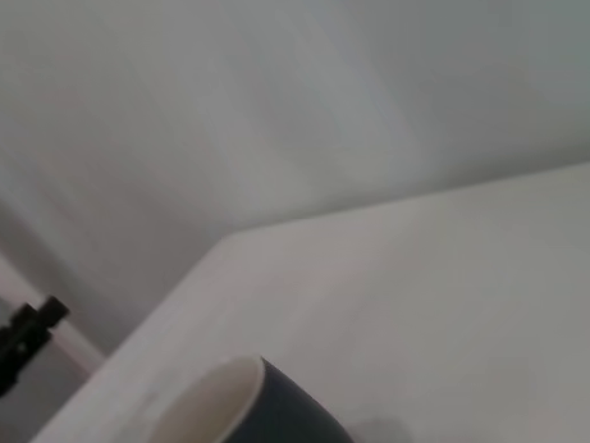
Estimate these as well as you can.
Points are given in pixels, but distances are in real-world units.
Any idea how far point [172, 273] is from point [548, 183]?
62.8 cm
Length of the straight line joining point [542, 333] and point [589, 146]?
15.8 cm
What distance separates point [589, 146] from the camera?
53.7 cm
